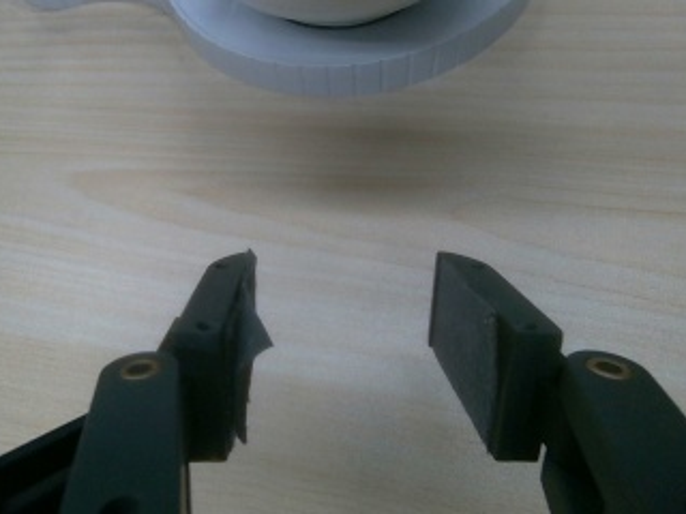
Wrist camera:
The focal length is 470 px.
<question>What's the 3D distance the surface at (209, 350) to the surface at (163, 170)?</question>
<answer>around 4.9 inches</answer>
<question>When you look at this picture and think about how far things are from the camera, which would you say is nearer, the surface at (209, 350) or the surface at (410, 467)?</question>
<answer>the surface at (209, 350)</answer>
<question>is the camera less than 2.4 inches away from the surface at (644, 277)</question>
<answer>no</answer>
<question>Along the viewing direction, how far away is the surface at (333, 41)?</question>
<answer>around 6.9 inches</answer>
